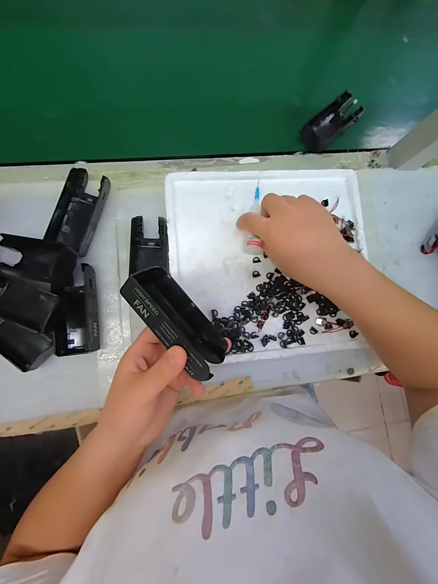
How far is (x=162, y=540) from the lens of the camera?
6.52 inches

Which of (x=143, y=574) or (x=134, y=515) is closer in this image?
(x=143, y=574)

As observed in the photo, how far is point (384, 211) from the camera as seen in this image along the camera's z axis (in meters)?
0.375

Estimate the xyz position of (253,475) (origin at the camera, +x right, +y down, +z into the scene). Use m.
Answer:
(0.029, 0.151, 0.198)

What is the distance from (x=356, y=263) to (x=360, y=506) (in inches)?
7.77

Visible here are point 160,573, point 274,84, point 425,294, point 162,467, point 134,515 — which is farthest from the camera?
point 274,84

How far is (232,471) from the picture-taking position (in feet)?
0.660

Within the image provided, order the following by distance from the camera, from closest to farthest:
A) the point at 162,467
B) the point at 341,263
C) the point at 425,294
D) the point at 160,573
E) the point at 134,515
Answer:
the point at 160,573
the point at 134,515
the point at 162,467
the point at 341,263
the point at 425,294

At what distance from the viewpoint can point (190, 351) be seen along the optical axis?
0.197 metres

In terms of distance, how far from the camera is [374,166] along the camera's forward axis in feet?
1.248

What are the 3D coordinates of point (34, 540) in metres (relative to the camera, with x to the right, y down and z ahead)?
(-0.180, 0.243, 0.237)

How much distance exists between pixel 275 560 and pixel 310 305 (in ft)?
0.823

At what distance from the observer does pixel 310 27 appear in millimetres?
452

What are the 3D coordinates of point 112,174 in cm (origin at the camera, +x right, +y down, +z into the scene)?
(-14.9, -16.4, 33.6)

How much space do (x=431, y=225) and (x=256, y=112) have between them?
42.3cm

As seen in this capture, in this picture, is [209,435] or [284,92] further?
[284,92]

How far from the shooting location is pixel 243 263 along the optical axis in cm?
32.7

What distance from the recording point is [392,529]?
5.95 inches

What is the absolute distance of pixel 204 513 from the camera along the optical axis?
7.01 inches

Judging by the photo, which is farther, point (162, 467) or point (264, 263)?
point (264, 263)

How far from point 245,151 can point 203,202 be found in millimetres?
365

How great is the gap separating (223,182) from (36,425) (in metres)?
0.388

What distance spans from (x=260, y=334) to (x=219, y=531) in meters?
0.195
